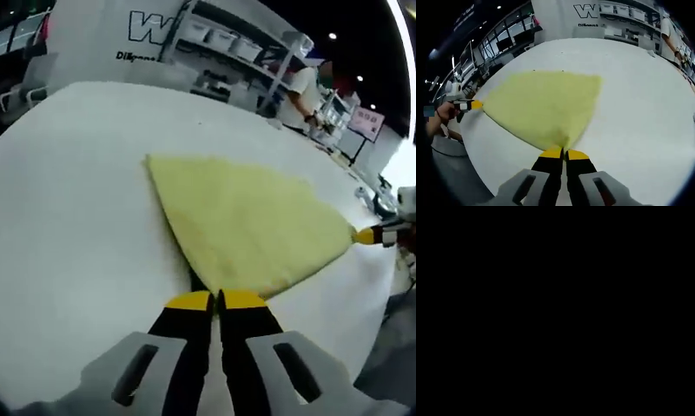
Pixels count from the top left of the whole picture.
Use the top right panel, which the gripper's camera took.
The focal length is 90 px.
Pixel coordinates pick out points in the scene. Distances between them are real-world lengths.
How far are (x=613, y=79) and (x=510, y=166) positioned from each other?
310mm

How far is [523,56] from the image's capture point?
582 mm

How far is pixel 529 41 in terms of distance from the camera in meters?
1.88

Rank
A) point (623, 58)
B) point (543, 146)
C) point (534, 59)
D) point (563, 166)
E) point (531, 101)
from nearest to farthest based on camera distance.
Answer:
point (563, 166)
point (543, 146)
point (531, 101)
point (623, 58)
point (534, 59)

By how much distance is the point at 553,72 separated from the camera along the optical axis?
27.8cm

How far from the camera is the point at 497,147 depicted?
5.61 inches

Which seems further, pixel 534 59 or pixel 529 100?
pixel 534 59

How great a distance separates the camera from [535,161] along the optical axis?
0.397 ft

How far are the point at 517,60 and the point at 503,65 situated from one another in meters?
1.97

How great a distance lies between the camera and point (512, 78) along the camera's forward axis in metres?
0.33

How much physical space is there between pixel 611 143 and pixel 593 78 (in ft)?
0.57

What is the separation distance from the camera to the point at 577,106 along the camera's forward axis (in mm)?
173

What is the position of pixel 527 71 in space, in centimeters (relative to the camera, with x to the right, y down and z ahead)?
(-14.8, -15.1, 33.9)

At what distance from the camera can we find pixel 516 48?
1.63 metres

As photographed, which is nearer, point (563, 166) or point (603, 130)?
point (563, 166)

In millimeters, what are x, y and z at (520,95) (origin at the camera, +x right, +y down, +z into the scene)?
(-113, -31, 225)

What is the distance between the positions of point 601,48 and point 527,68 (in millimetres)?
437
